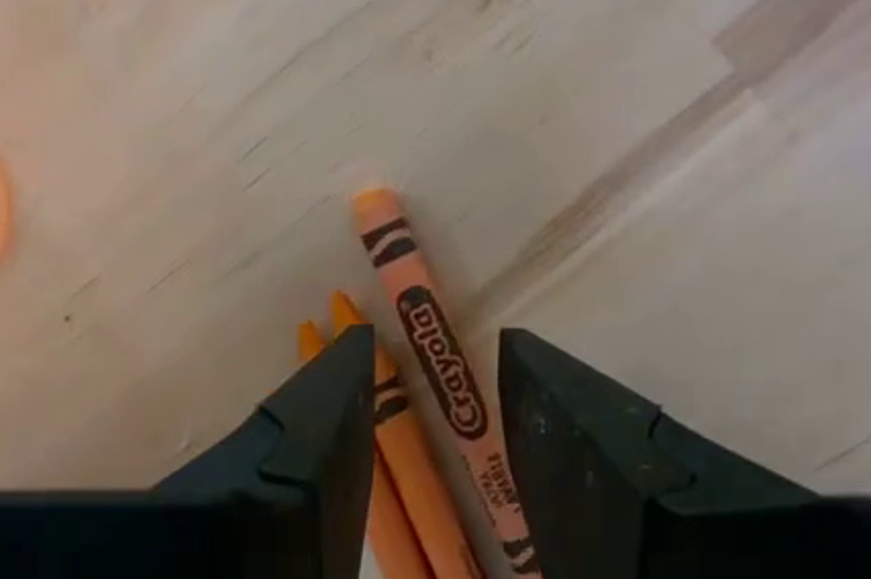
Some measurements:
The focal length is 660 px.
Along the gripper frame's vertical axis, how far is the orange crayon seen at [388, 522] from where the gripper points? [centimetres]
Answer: I'd say 3.6 centimeters down.
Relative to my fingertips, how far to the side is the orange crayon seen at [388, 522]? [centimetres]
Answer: Close to 0.8 centimeters to the left.
